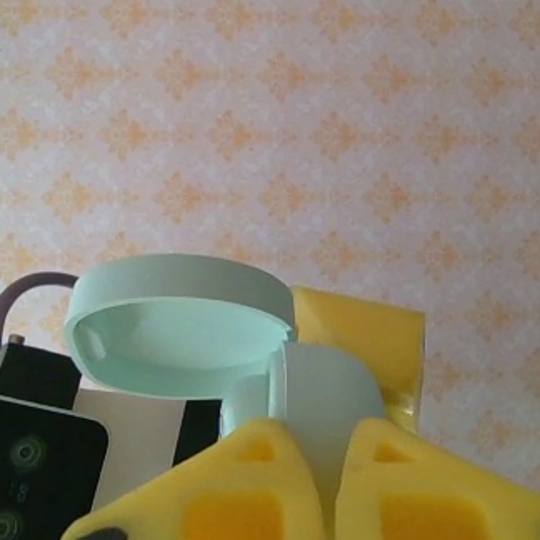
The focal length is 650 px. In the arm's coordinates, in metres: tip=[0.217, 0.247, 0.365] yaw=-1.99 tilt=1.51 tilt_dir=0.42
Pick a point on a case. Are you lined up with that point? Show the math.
Case: pixel (327, 389)
Going straight down, the gripper lands: right of the picture
Gap right in the picture ≈ 0.005 m (as if seen from straight overhead; perspective puts the point's pixel left of the landing spot)
Gap up in the picture ≈ 0.009 m
Picture right, in the arm's axes = (cos(yaw), sin(yaw)) = (cos(-1.99), sin(-1.99)) = (-0.407, -0.913)
Picture up, in the arm's axes = (-sin(yaw), cos(yaw)) = (0.913, -0.407)
Move = gap right · picture right + gap up · picture up = 0.005 · (-0.407, -0.913) + 0.009 · (0.913, -0.407) = (0.006, -0.008) m
Target = tip + move = (0.217, 0.247) + (0.006, -0.008) = (0.223, 0.239) m
Length of the move = √(0.006² + (-0.008)²) = 0.010 m
Lined up (within 0.02 m)? 0.010 < 0.02, so yes
